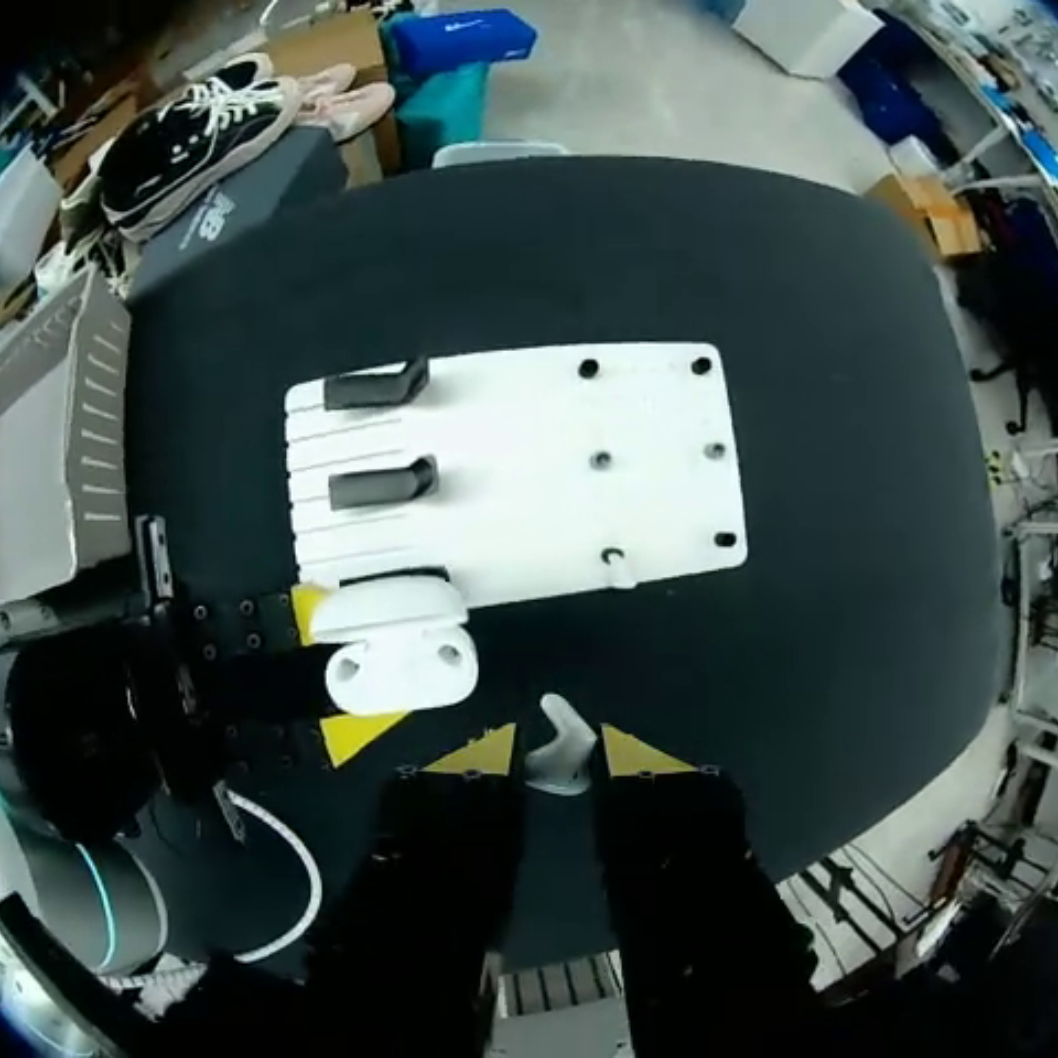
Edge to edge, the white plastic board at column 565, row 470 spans sixteen centimetres.
